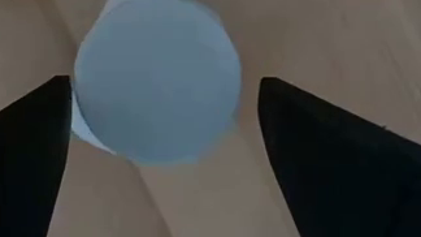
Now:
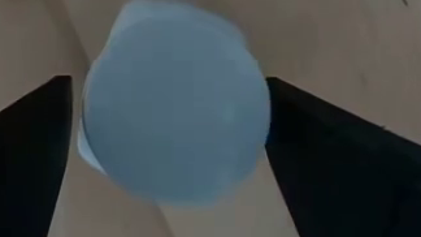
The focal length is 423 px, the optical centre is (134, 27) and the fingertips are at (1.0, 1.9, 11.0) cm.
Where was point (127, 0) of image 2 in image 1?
out of view
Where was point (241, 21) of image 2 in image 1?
[222, 14]
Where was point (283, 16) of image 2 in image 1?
[261, 9]
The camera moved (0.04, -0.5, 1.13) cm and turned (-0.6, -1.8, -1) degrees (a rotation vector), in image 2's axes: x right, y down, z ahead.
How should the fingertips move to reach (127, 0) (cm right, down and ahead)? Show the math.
Same point in image 1: out of view, so can't triangulate
Depth by eye ≈ 17.2 cm
Right of the camera = (x - centre x) × depth / focal length = (127 - 134) × 17.2 / 423 = -0.3 cm
Down from the camera = (y - centre y) × depth / focal length = (0 - 27) × 17.2 / 423 = -1.1 cm
Offset = (right, down, depth) - fingertips = (-0.3, -1.1, 17.2) - (1.0, 1.9, 11.0) = (-1.3, -3.0, 6.2) cm
Between the fingers? no
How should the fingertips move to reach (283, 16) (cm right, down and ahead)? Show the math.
Same point in image 1: (261, 9)
Lens distortion: small
Corrected for the turn = (261, 9) rotated by (0.6, 1.8, 1) degrees = (276, 7)
Disparity in y = 7 - 16 = -9 px, too small to triangulate
Depth by eye ≈ 17.4 cm
Right of the camera = (x - centre x) × depth / focal length = (283 - 134) × 17.4 / 423 = 6.1 cm
Down from the camera = (y - centre y) × depth / focal length = (16 - 27) × 17.4 / 423 = -0.5 cm
Offset = (right, down, depth) - fingertips = (6.1, -0.5, 17.4) - (1.0, 1.9, 11.0) = (5.1, -2.4, 6.4) cm
Between the fingers? no
